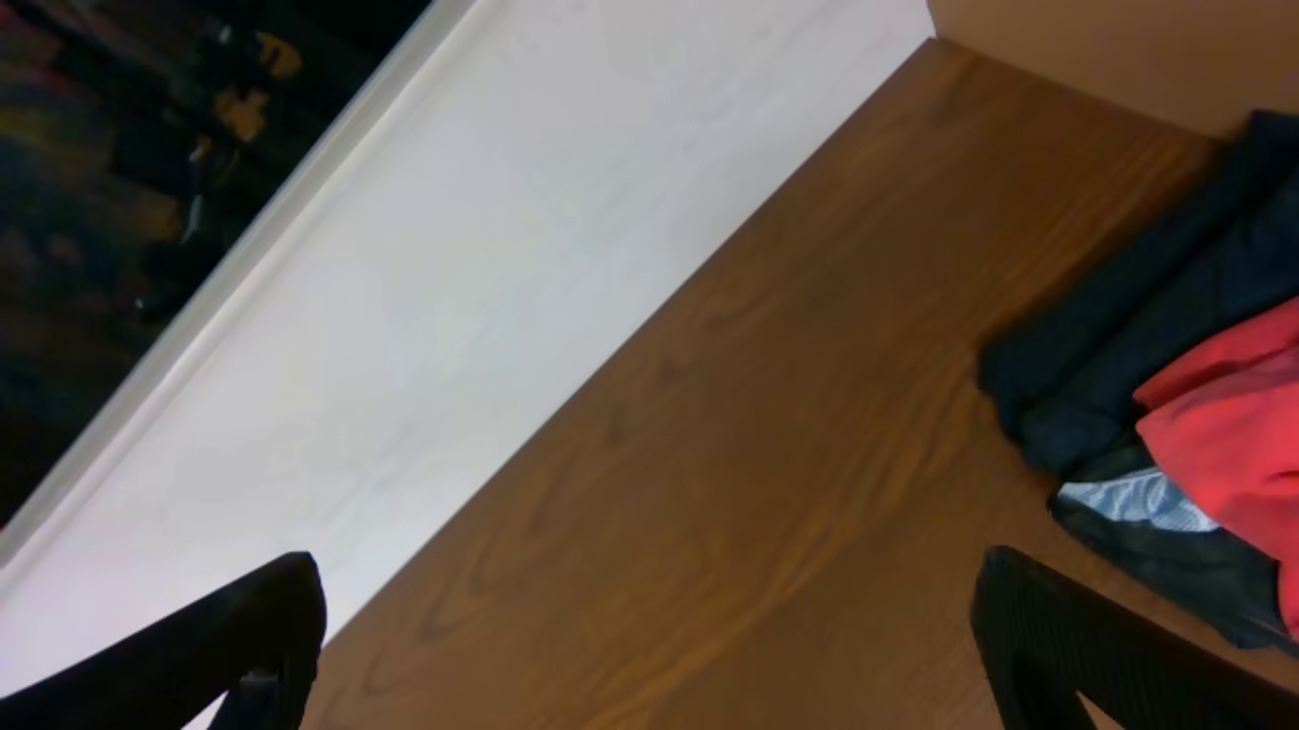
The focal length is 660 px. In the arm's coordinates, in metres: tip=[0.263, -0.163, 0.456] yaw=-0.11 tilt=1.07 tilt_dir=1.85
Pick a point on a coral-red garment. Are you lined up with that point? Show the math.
Coral-red garment: pixel (1239, 439)
Going straight down, the gripper lands at: (1060, 707)
Gap right in the picture ≈ 0.126 m
Gap up in the picture ≈ 0.117 m
Picture right, in the arm's axes = (cos(yaw), sin(yaw)) = (cos(-0.11), sin(-0.11)) = (0.994, -0.110)
Picture up, in the arm's axes = (-sin(yaw), cos(yaw)) = (0.110, 0.994)
Move = gap right × picture right + gap up × picture up = 0.126 × (0.994, -0.110) + 0.117 × (0.110, 0.994) = (0.138, 0.102) m
New position = tip + move = (0.263, -0.163) + (0.138, 0.102) = (0.401, -0.061) m
Distance to move = √(0.138² + 0.102²) = 0.172 m
Lined up (within 0.02 m)? 0.172 ≥ 0.02, so no
